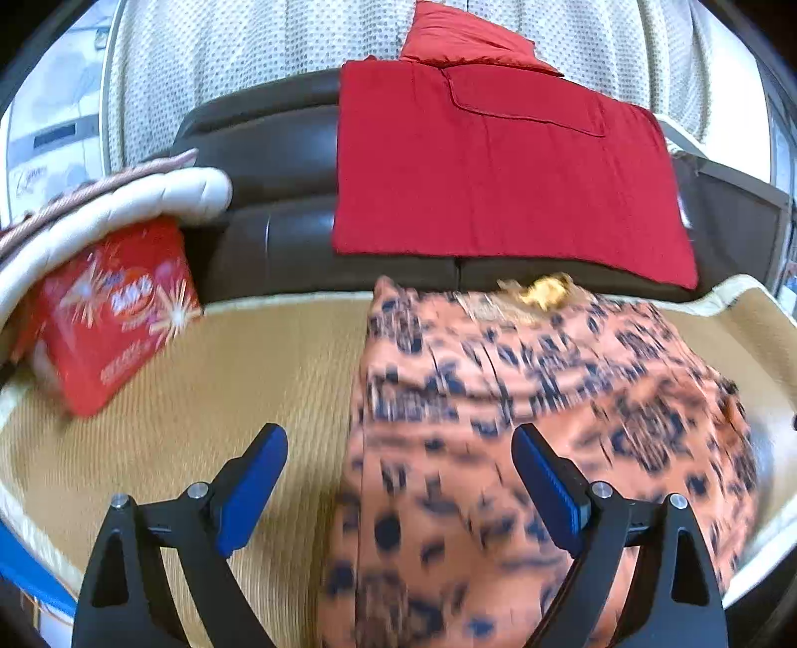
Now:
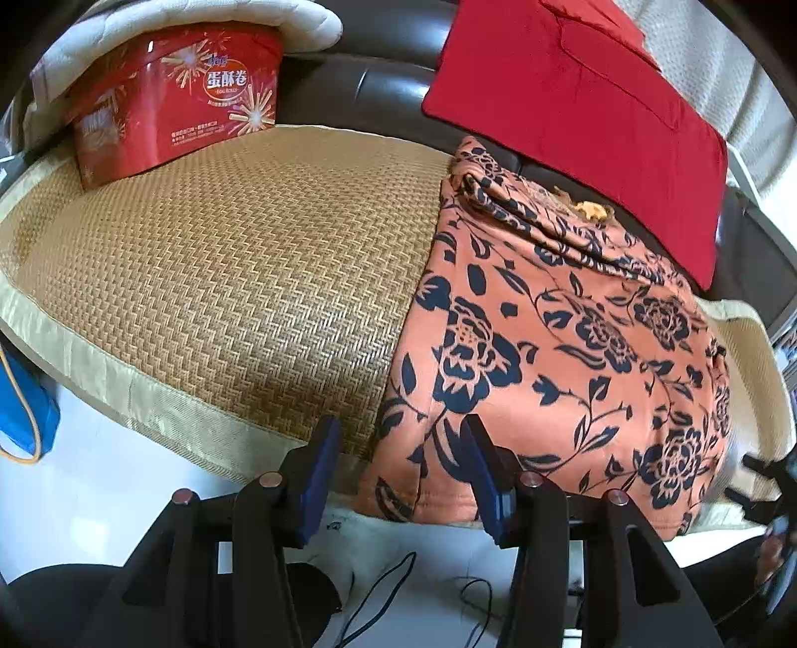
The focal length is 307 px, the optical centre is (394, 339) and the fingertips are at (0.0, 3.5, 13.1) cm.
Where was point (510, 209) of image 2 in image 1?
[429, 393]
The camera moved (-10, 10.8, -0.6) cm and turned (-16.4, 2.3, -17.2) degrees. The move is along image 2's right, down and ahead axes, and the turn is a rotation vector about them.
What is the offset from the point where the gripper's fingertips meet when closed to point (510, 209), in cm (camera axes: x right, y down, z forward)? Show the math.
Match in image 1: (429, 393)
Lens distortion: too large to triangulate
Estimated depth: about 28.2 cm
Right of the camera: about 12.1 cm
Down from the camera: about -13.6 cm
Offset = (right, down, depth) - fingertips = (12.1, -13.6, 28.2) - (0.0, 3.5, 13.1) = (12.1, -17.1, 15.1) cm
Between the fingers? no
